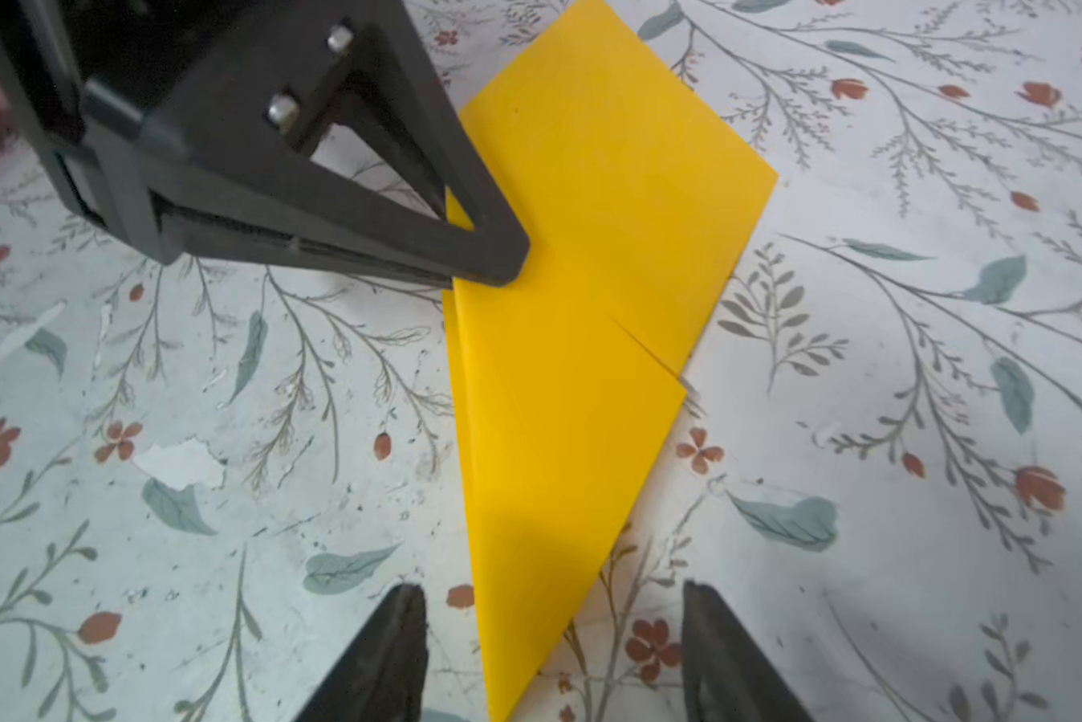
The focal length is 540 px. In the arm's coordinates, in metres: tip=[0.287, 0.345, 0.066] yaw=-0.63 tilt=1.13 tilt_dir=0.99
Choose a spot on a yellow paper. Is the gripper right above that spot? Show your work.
Yellow paper: at (636, 185)
Where the gripper would land: (573, 655)
Gap right in the image ≈ 0.026 m
Gap up in the image ≈ 0.123 m
Image right, in the arm's axes = (cos(yaw), sin(yaw)) = (cos(-0.63), sin(-0.63)) = (0.808, -0.589)
Image up, in the arm's axes = (-sin(yaw), cos(yaw)) = (0.589, 0.808)
Move = gap right × image right + gap up × image up = 0.026 × (0.808, -0.589) + 0.123 × (0.589, 0.808) = (0.093, 0.084) m
Target = tip + move = (0.287, 0.345) + (0.093, 0.084) = (0.380, 0.429) m
Distance to move = √(0.093² + 0.084²) = 0.125 m
Lined up (within 0.02 m)? 0.125 ≥ 0.02, so no
